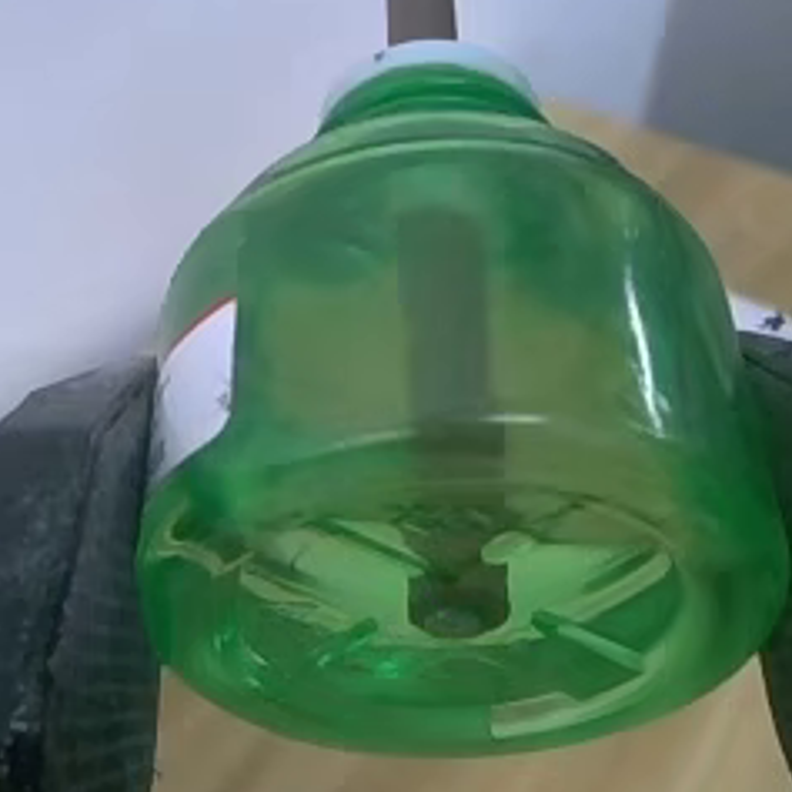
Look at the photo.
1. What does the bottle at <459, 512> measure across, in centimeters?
3.9 cm
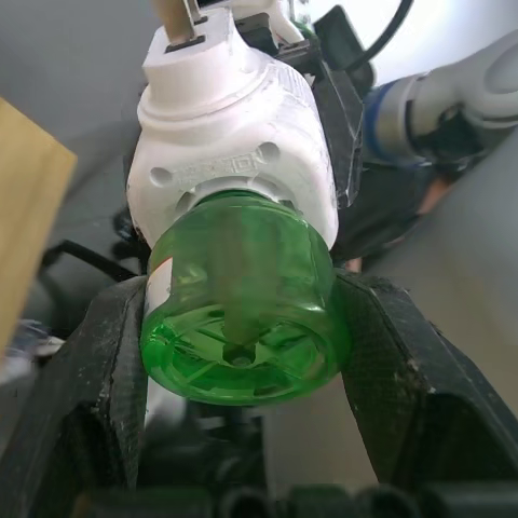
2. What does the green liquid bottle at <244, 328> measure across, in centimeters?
3.5 cm
